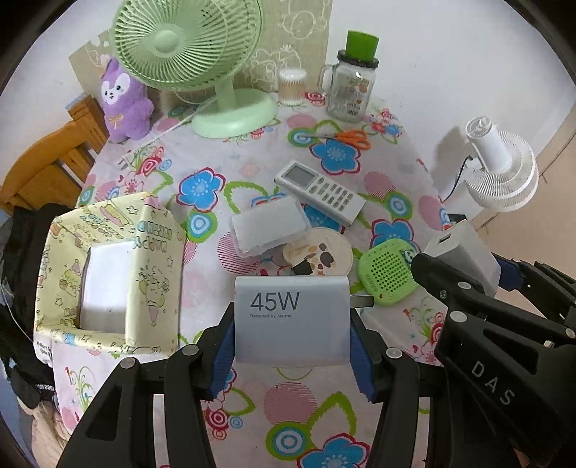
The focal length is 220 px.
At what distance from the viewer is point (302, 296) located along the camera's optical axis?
10.1 centimetres

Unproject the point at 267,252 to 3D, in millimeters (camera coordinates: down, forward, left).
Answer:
(1, 263, 27)

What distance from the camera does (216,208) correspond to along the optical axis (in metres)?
0.285

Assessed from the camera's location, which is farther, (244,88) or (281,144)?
(244,88)

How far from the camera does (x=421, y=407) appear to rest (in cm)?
18.9

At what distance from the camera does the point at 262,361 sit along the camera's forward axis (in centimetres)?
9.3

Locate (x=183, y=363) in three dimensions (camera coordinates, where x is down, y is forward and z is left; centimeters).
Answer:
(4.1, 6.7, 3.9)

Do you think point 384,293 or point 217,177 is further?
point 217,177

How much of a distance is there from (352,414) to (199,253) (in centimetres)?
26.5

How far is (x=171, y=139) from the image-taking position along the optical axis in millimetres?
347

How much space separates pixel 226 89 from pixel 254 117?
0.254 ft

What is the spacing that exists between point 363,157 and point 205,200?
0.257 metres

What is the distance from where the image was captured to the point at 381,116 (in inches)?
15.31

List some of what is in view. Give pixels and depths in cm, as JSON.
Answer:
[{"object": "flower-print tablecloth", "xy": [223, 158], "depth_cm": 32.2}, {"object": "yellow paper-covered box", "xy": [108, 274], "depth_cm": 23.6}]

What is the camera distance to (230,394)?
199mm

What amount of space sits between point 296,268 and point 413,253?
0.157 m

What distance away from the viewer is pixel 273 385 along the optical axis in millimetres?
206

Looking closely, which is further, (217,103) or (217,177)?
(217,103)
